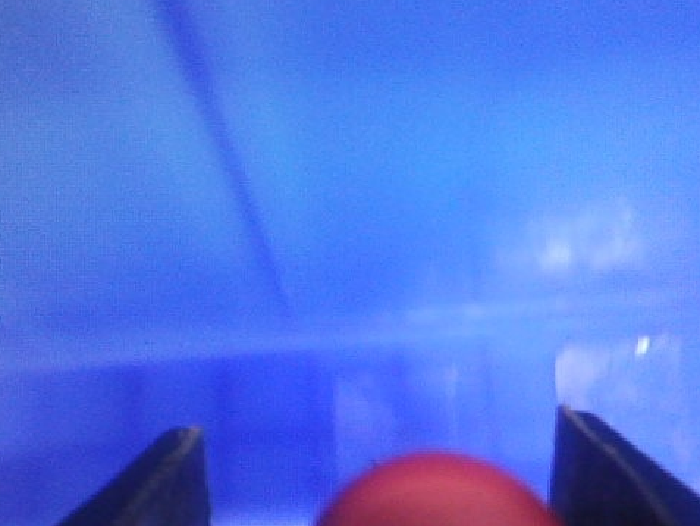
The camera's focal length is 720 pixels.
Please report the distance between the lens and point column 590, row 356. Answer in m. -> About 0.19 metres.
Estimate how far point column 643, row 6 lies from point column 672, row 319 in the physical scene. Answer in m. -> About 0.12 metres.
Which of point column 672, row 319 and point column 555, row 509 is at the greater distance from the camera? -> Point column 672, row 319.
